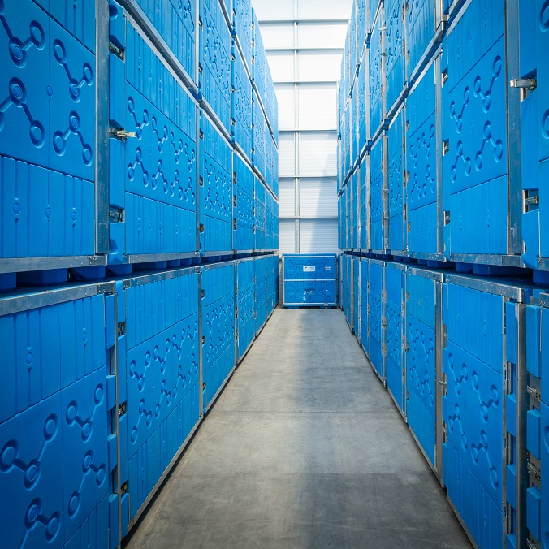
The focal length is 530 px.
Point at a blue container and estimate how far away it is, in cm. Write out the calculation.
Location: (158, 376)
Edges: (136, 517), (170, 271)
Apparent size = √((170 - 136)² + (517 - 271)²) = 248 px
Real size ≈ 223.3 cm
Distance = focal length × real size / apparent size = 530 × 223.3 / 248 = 477.2 cm
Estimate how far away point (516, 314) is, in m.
3.329
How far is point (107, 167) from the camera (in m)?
3.911
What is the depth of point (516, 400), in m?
3.345
